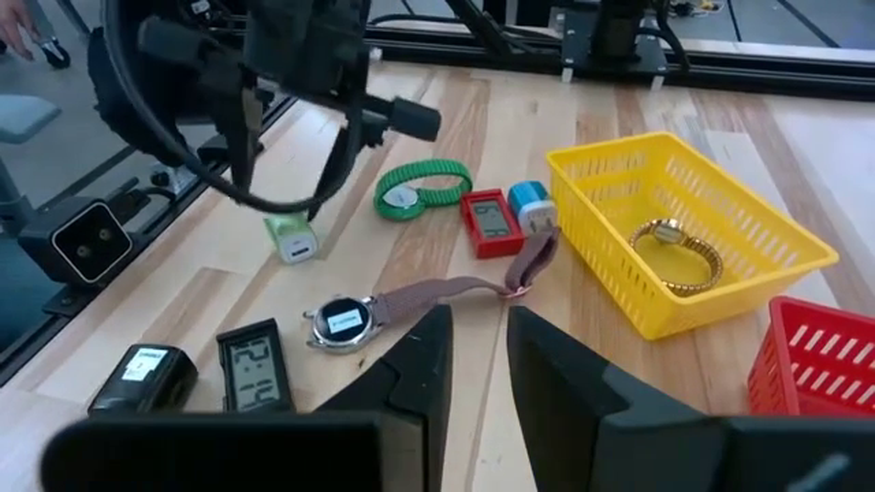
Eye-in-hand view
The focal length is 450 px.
Determine the physical width of the yellow basket at [633, 179]. Use inches.
=> 4.6 in
So how long's the green watch at [402, 200], in inches?
=> 3.1 in
How wide is the red gadget at [490, 223] from the gripper's point of view, in inches?
=> 1.5 in
Estimate how far the red gadget at [490, 223] lies from the yellow basket at [633, 179] in the physical scene. Use inches.
=> 4.9 in
In this image, which is closer: the brown strap at [414, 298] or the yellow basket at [633, 179]?
=> the brown strap
